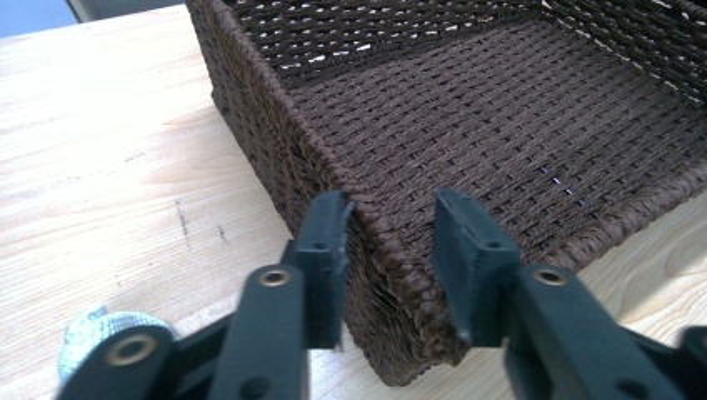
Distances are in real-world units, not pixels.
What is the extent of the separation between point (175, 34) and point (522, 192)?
1.169 feet

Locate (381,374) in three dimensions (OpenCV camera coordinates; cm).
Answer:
(1.4, 8.8, 18.2)

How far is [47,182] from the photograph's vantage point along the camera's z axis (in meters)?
0.248

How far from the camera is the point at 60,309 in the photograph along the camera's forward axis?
20.0 centimetres

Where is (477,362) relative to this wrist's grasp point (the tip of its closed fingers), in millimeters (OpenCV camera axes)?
(58, 82, 84)

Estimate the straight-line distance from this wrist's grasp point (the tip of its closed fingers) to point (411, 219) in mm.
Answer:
126

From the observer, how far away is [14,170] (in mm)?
252

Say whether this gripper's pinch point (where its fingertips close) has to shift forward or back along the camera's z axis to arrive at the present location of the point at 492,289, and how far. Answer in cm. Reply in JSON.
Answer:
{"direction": "back", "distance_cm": 3.7}

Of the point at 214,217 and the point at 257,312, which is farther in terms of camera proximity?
the point at 214,217

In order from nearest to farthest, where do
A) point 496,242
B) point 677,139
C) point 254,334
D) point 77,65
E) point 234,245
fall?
1. point 254,334
2. point 496,242
3. point 234,245
4. point 677,139
5. point 77,65

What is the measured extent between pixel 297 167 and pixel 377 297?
73 mm

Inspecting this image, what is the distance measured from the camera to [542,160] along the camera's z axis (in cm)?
27.1

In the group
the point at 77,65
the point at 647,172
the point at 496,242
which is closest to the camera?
the point at 496,242

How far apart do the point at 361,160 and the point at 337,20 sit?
0.402ft

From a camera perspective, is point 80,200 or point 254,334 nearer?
point 254,334

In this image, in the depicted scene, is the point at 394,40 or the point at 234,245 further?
the point at 394,40

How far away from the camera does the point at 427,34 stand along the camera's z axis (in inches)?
13.68

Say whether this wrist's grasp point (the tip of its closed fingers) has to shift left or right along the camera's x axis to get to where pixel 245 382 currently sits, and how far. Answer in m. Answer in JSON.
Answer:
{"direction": "left", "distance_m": 0.024}

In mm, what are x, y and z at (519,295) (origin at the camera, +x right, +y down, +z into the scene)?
(32, 18, 69)

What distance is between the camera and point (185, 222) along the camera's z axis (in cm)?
23.7

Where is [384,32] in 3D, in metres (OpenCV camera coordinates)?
(0.027, -0.150, 0.322)

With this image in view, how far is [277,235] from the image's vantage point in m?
0.235

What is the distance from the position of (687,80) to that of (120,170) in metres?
0.480

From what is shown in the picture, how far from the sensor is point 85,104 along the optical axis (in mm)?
295

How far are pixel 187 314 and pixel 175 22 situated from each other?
0.316 metres

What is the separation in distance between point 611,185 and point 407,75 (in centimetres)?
18.2

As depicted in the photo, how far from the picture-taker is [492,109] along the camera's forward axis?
0.993 ft
